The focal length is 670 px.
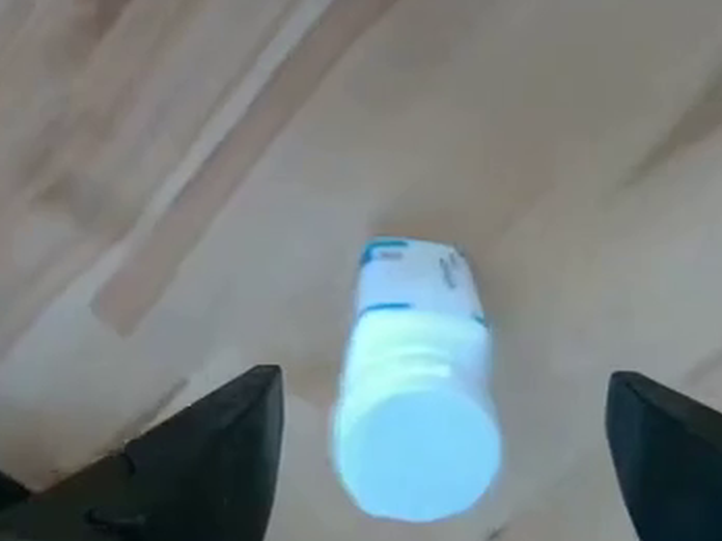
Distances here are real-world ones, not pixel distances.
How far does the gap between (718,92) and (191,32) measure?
0.161m

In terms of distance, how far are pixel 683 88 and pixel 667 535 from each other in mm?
159

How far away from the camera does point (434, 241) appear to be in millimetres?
224

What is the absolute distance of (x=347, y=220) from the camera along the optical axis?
22.3 cm

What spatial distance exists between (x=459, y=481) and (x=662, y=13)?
14.6 cm

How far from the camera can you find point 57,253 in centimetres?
23.2

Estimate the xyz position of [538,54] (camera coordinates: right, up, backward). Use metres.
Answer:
(0.053, 0.065, -0.200)

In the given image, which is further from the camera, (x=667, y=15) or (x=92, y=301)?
(x=92, y=301)

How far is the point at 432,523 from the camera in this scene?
270 mm

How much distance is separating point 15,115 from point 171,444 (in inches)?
6.96

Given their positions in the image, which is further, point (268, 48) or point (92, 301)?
point (92, 301)

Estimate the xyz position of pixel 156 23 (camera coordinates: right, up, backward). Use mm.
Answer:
(-60, 73, -202)

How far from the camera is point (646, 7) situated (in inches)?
7.61

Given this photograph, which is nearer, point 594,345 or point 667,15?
point 667,15

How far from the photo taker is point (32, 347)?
0.808 feet

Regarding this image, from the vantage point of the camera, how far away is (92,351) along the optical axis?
0.246m

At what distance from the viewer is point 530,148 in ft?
0.692

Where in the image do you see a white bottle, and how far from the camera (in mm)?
(415, 384), 153 mm
